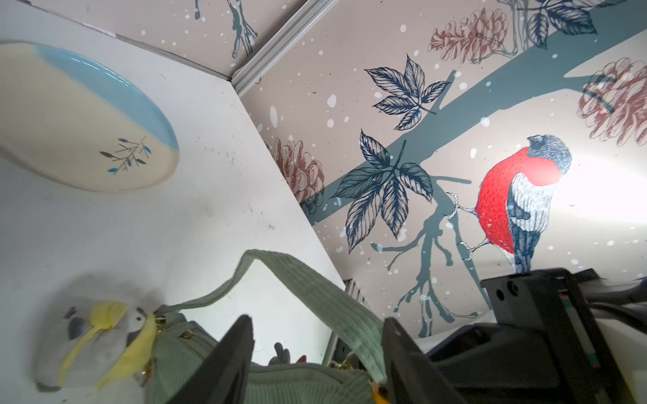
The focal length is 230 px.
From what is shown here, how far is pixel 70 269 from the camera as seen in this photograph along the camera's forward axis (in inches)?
9.00

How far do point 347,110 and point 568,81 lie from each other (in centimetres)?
51.8

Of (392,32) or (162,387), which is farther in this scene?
(392,32)

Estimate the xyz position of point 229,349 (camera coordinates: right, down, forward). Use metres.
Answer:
(-0.029, 0.046, 0.074)

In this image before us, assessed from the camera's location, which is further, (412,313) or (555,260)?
(412,313)

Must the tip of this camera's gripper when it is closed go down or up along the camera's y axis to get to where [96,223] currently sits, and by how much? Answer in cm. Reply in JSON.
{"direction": "up", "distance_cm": 2.2}

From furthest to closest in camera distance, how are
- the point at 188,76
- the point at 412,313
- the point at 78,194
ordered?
the point at 412,313 → the point at 188,76 → the point at 78,194

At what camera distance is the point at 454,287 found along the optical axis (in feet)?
2.27

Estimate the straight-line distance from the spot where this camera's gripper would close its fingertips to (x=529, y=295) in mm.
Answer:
114

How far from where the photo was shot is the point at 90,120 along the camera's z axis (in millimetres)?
302

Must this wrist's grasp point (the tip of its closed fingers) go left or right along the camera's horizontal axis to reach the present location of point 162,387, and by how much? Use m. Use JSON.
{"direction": "left", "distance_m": 0.151}

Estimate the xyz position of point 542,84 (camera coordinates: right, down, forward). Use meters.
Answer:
(0.530, -0.251, 0.539)

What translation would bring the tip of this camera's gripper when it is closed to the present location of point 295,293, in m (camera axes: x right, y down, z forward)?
(-0.016, 0.007, 0.050)

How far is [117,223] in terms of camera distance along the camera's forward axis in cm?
28.2

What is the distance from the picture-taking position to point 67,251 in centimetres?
23.2

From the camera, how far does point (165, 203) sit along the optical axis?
345 millimetres

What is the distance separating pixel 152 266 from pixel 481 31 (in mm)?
809

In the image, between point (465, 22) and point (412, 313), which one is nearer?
point (465, 22)

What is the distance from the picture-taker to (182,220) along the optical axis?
1.171 ft

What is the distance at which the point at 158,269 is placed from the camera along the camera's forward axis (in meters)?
0.30

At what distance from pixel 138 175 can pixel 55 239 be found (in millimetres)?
117

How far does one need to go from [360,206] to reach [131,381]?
617mm

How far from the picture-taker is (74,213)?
25.1cm

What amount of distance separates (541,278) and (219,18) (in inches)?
29.59

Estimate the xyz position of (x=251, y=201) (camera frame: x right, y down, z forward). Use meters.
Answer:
(-0.157, 0.008, 0.523)

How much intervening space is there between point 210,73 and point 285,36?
9.67 inches

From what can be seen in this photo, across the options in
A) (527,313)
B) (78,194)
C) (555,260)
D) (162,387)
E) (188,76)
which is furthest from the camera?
(555,260)
